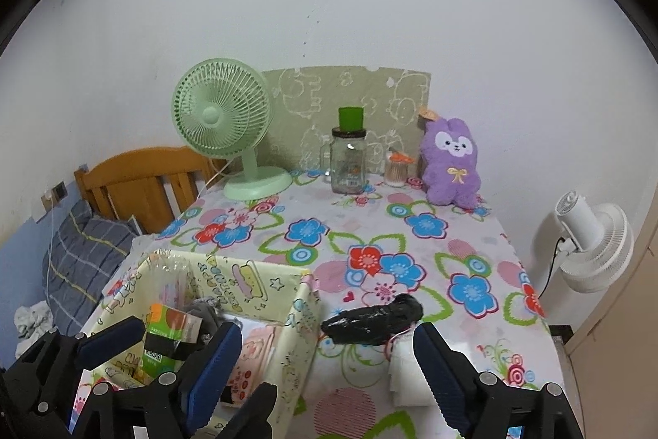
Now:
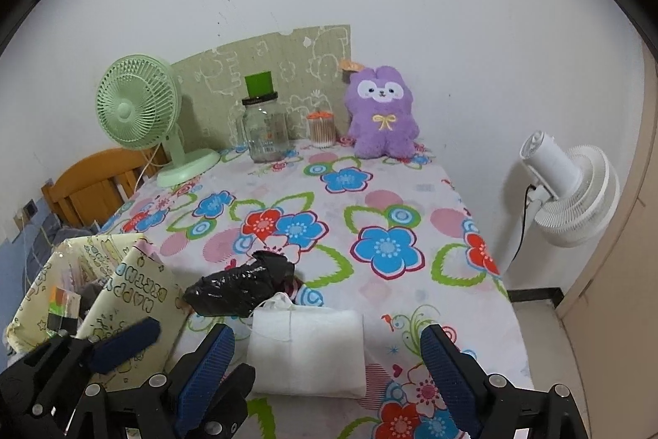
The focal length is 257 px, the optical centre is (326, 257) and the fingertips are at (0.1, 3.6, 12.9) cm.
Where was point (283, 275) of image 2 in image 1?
[418, 313]
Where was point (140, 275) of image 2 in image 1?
[308, 310]
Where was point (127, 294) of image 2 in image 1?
[302, 329]
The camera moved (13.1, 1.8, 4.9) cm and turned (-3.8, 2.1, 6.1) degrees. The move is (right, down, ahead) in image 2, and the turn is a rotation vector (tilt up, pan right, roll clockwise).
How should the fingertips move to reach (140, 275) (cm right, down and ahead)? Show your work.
Same point in image 1: (308, 310)
Lens distortion: too large to triangulate
Depth by eye ~ 16.8 cm
Right of the camera ~ -15.1 cm
Down from the camera ~ 1.5 cm
From the fingertips = (right, down, depth) - fingertips = (-15.1, 1.5, 16.8) - (0.1, 3.6, 12.9) = (-15.2, -2.1, 3.9) cm
If I closed now, would that point be between the fingertips? no
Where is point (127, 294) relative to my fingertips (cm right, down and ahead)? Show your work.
Same point in image 1: (302, 329)
Lens distortion: too large to triangulate
Depth by eye ~ 15.3 cm
Right of the camera ~ -15.4 cm
Down from the camera ~ 2.9 cm
From the fingertips = (right, down, depth) - fingertips = (-15.4, 2.9, 15.3) - (0.1, 3.6, 12.9) = (-15.5, -0.7, 2.4) cm
If I closed now, would that point be between the fingertips? no
